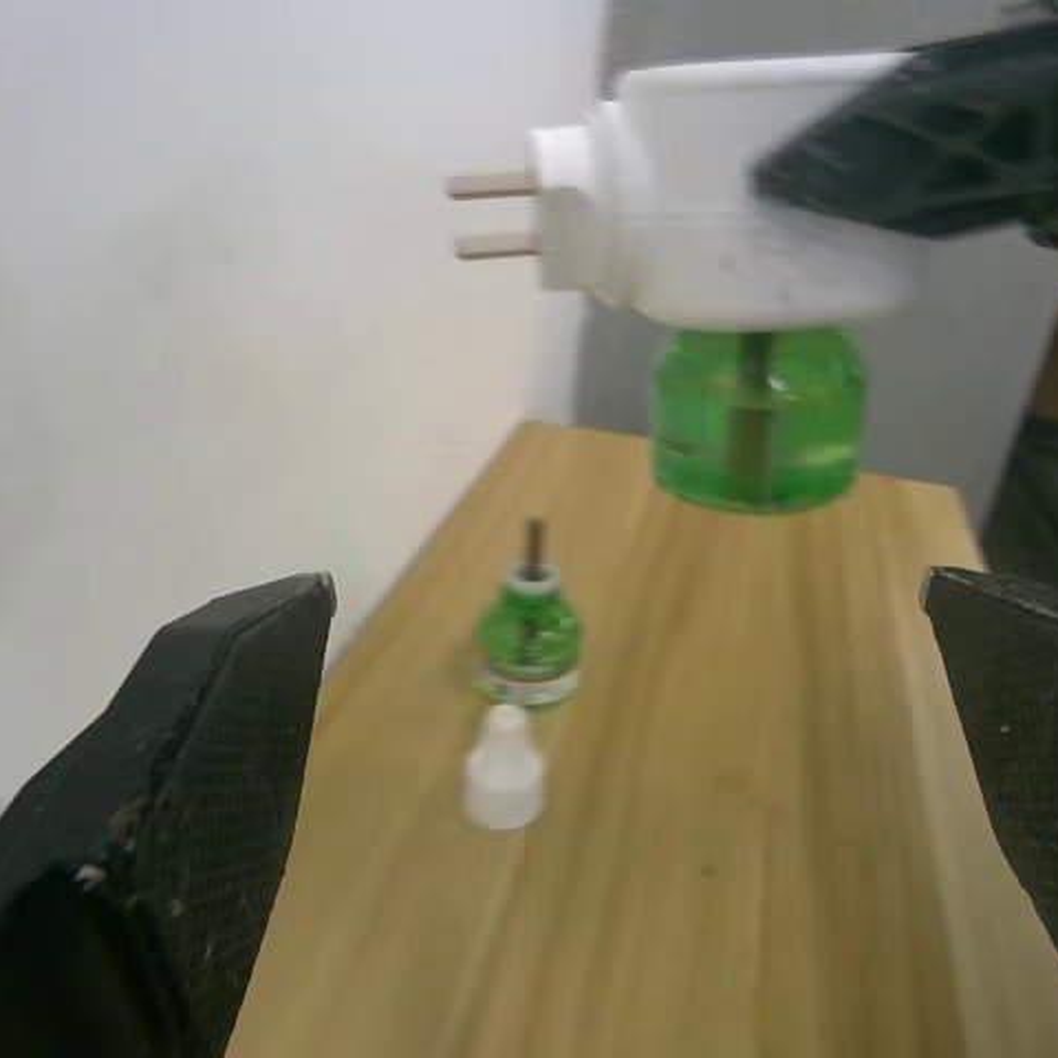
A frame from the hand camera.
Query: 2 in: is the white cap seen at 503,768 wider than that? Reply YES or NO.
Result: NO
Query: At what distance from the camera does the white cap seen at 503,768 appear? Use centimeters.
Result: 29.3 cm
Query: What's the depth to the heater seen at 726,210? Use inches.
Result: 5.1 in
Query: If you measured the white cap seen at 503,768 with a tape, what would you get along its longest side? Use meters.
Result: 0.043 m
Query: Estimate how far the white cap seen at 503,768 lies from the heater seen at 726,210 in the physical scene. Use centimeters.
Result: 21.1 cm
